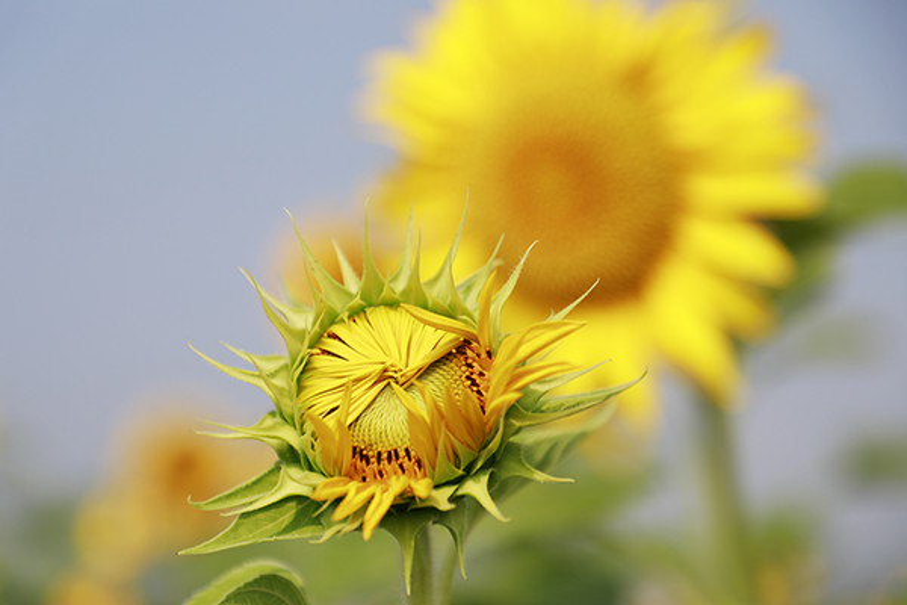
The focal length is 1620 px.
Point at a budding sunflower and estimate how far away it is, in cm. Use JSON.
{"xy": [399, 406], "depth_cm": 43.3}
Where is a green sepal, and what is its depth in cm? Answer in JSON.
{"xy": [268, 527], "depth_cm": 42.6}
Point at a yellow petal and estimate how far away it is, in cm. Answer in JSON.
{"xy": [735, 250], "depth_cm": 85.6}
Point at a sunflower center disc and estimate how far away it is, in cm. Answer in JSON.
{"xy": [576, 191], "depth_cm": 80.3}
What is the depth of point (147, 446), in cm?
101.6
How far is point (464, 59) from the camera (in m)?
0.887
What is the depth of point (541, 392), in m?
0.435
